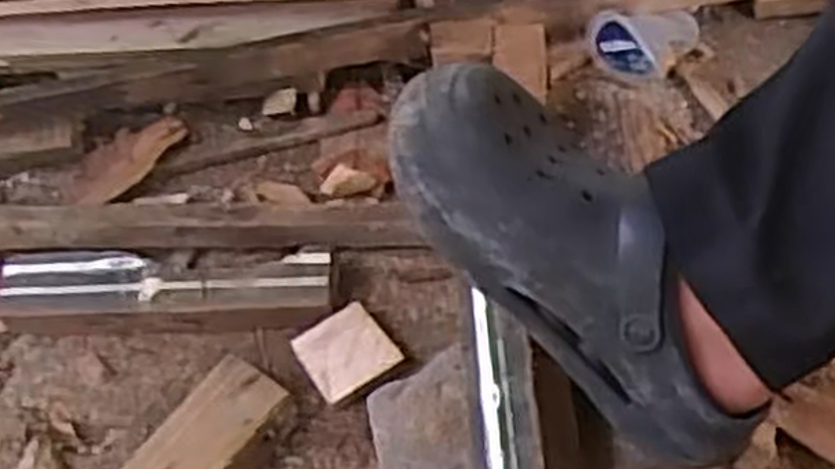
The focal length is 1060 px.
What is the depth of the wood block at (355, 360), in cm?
73.3
